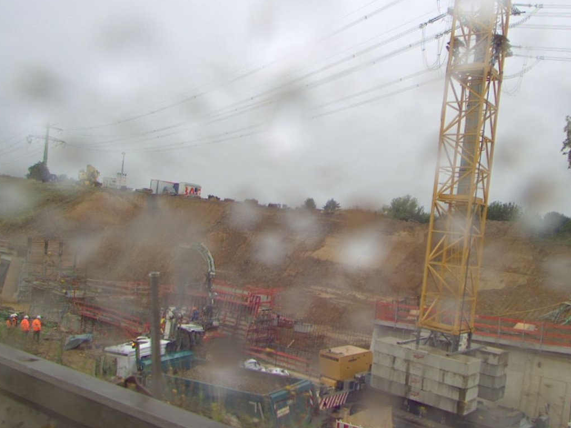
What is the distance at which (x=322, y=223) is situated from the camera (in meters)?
73.1

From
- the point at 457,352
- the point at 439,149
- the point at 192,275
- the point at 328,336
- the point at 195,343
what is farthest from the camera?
the point at 328,336

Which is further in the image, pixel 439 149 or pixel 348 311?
pixel 348 311

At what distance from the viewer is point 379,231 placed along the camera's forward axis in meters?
67.3

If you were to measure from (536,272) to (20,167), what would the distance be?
52098mm

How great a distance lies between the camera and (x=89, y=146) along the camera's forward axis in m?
2.64

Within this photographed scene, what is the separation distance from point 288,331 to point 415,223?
26134mm

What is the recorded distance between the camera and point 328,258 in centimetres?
6587

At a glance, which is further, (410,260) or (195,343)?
(410,260)

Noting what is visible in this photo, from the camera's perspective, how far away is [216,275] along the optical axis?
2.92 m

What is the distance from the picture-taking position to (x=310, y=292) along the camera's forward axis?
193 ft

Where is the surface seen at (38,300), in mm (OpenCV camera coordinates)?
(-26474, 8965, 59149)

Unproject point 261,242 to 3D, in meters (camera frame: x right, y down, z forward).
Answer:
(-0.13, 0.15, 3.00)

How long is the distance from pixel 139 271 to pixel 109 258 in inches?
7.0

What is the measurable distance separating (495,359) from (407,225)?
45.9m

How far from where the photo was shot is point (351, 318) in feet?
165

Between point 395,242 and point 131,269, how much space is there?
207ft

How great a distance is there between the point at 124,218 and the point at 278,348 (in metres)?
40.8

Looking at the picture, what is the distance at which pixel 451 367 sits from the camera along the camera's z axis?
19.6 meters

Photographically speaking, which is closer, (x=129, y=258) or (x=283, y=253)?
(x=129, y=258)

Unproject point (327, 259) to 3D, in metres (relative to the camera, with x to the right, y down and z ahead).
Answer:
(5.12, 5.34, 65.70)

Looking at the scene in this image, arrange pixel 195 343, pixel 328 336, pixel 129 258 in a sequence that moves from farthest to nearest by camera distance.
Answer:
pixel 328 336, pixel 195 343, pixel 129 258

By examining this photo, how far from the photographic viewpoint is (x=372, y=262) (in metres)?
62.5
